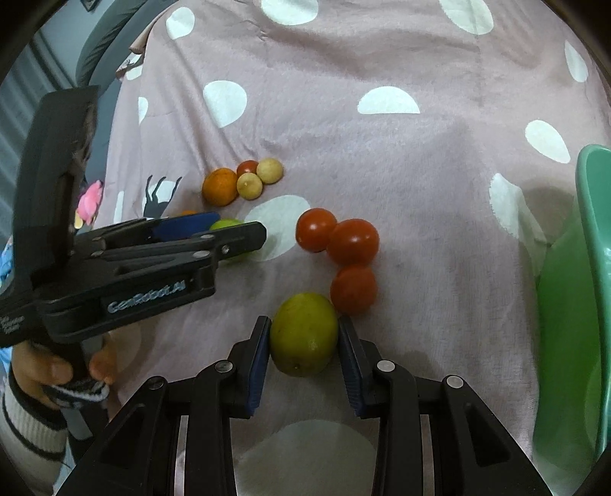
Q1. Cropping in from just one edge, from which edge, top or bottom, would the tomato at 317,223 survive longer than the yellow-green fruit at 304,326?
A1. bottom

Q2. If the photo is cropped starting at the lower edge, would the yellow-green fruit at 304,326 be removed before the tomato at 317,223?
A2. yes

